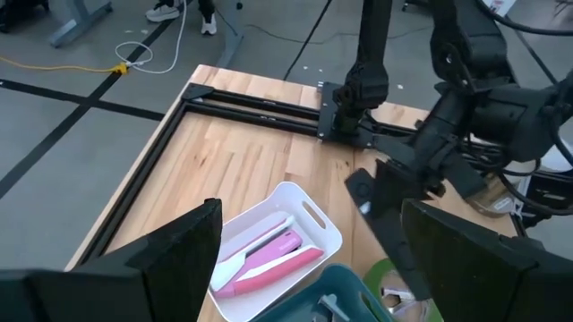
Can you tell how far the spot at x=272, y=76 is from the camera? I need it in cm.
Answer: 226 cm
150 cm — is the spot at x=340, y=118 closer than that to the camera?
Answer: yes
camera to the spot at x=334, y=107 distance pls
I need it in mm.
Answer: 702 mm
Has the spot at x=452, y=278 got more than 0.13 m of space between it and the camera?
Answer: no
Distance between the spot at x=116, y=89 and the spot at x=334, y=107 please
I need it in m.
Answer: 1.81 m
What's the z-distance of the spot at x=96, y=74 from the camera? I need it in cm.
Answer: 201 cm
